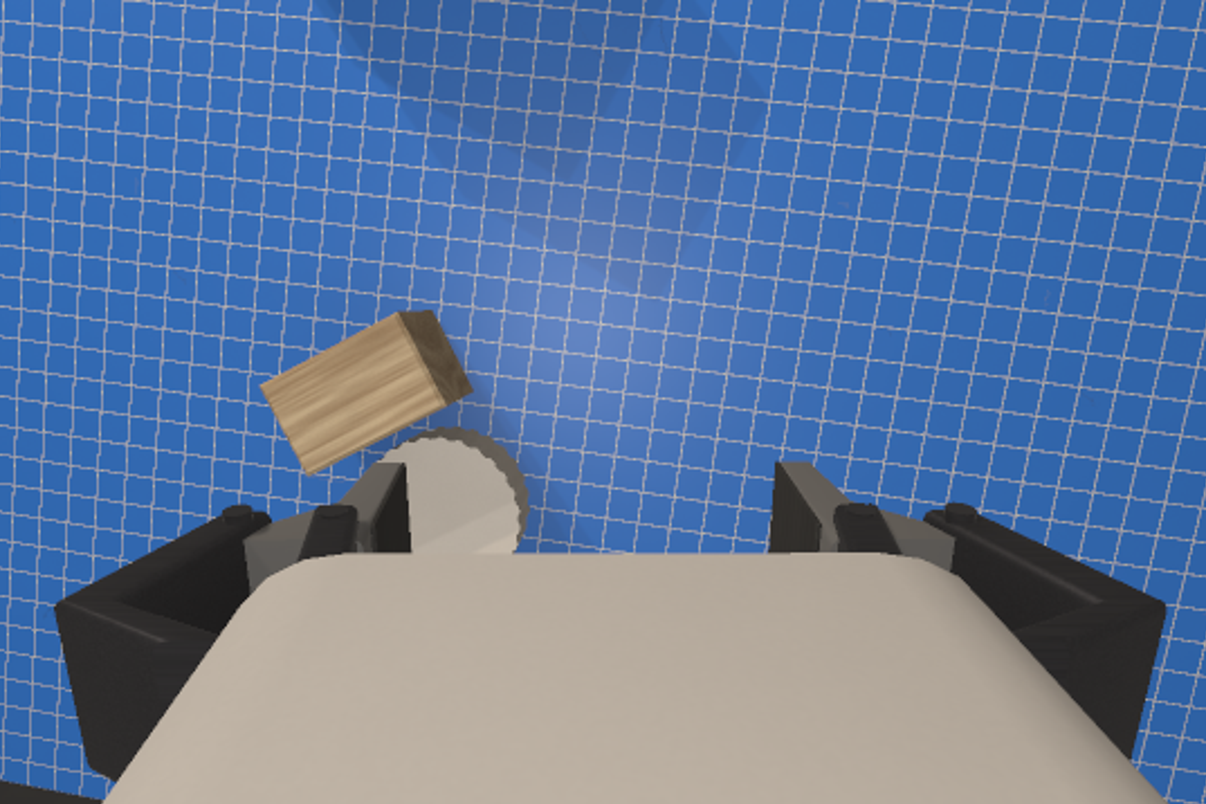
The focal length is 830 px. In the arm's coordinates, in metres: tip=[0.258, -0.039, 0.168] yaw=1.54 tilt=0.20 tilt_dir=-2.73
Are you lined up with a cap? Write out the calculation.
Cap: at (461, 492)
Going straight down, the gripper lands at: (609, 427)
Gap right in the image: about -0.045 m
Gap up in the image: about -0.017 m
Image right, in the arm's axes = (cos(yaw), sin(yaw)) = (cos(1.54), sin(1.54)) = (0.031, 1.000)
Image up, in the arm's axes = (-sin(yaw), cos(yaw)) = (-1.000, 0.031)
Move = gap right * image right + gap up * image up = -0.045 * (0.031, 1.000) + (-0.017) * (-1.000, 0.031) = (0.016, -0.046) m
New position = tip + move = (0.258, -0.039) + (0.016, -0.046) = (0.274, -0.085) m
Distance to move = sqrt(0.016^2 + (-0.046)^2) = 0.049 m
Lined up (within 0.02 m)? 0.049 >= 0.02, so no
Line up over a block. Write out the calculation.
Block: at (367, 389)
Going straight down, the gripper lands at: (609, 427)
Gap right in the image: about -0.068 m
Gap up in the image: about 0.017 m
Image right, in the arm's axes = (cos(yaw), sin(yaw)) = (cos(1.54), sin(1.54)) = (0.031, 1.000)
Image up, in the arm's axes = (-sin(yaw), cos(yaw)) = (-1.000, 0.031)
Move = gap right * image right + gap up * image up = -0.068 * (0.031, 1.000) + 0.017 * (-1.000, 0.031) = (-0.019, -0.067) m
New position = tip + move = (0.258, -0.039) + (-0.019, -0.067) = (0.239, -0.106) m
Distance to move = sqrt((-0.019)^2 + (-0.067)^2) = 0.070 m
Lined up to begin with (within 0.02 m)? 0.070 >= 0.02, so no
